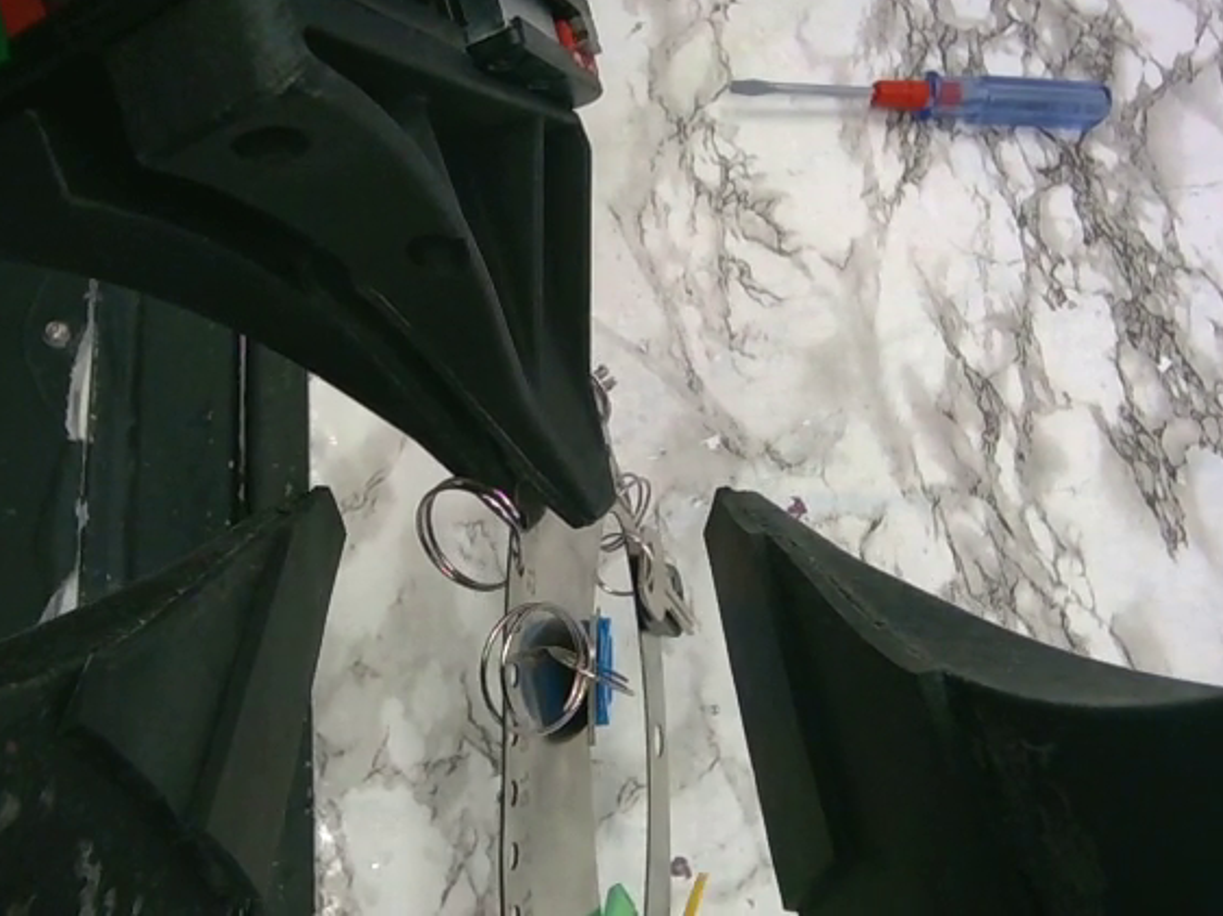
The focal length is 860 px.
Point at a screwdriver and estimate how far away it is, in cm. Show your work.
Position in the image: (969, 98)
Edges: (729, 87), (1108, 106)
Span in the image = √((1108 − 729)² + (106 − 87)²) = 379 px
Actual span ≈ 19.0 cm
Depth = focal length × actual span / span in the image = 860 × 19.0 / 379 = 43.1 cm
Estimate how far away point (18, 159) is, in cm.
9.2
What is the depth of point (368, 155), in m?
0.10
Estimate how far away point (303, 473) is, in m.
0.37
